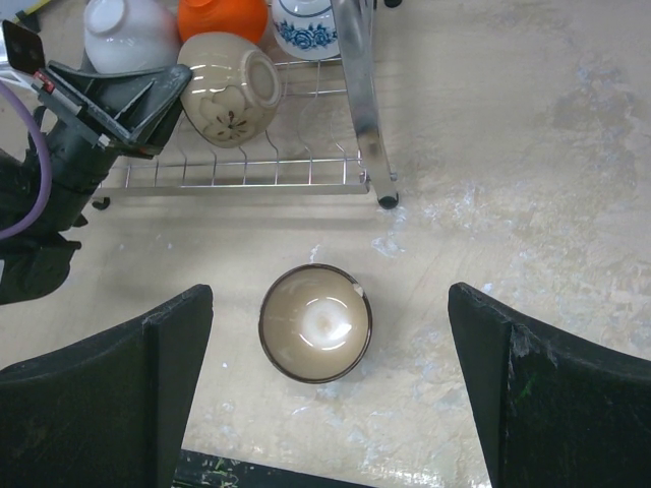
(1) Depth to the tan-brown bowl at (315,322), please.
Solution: Relative to the camera, the tan-brown bowl at (315,322) sits at a depth of 429 millimetres.
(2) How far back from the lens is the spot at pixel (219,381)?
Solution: The range from the camera to the spot at pixel (219,381) is 452 millimetres.
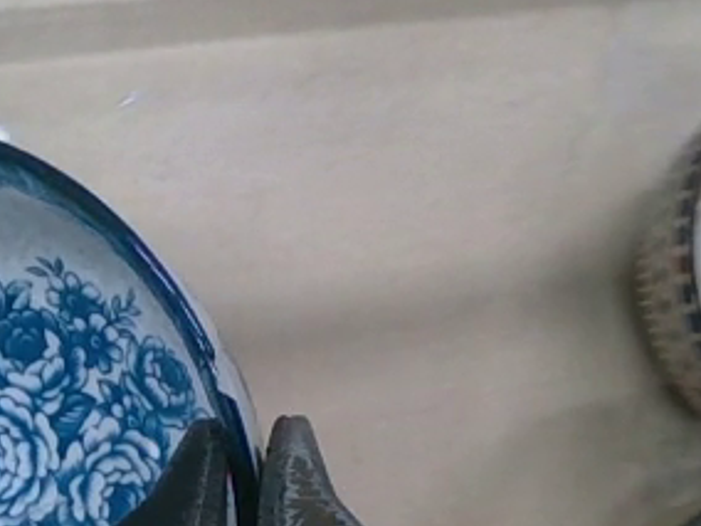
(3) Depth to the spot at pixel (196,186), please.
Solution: Relative to the camera, the spot at pixel (196,186) sits at a depth of 266 millimetres.
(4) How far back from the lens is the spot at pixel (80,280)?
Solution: The range from the camera to the spot at pixel (80,280) is 147 millimetres.
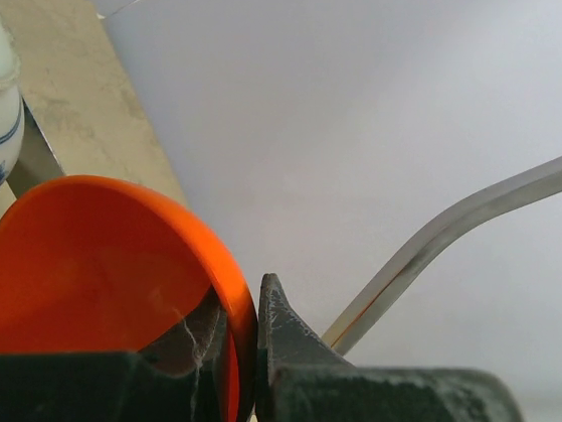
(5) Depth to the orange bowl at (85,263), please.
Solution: Relative to the camera, the orange bowl at (85,263) sits at a depth of 155 millimetres.
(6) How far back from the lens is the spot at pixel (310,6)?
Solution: The range from the camera to the spot at pixel (310,6) is 566 millimetres.
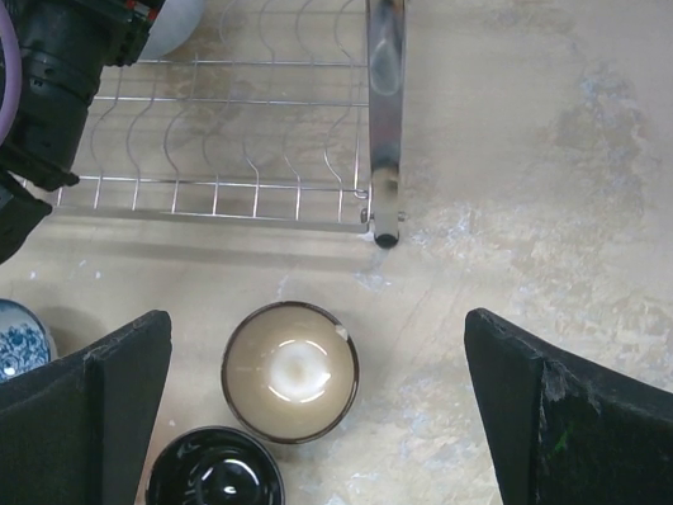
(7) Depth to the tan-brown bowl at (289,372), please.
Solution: Relative to the camera, the tan-brown bowl at (289,372) sits at a depth of 444 millimetres.
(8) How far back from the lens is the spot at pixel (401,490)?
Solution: The range from the camera to the spot at pixel (401,490) is 425 millimetres.
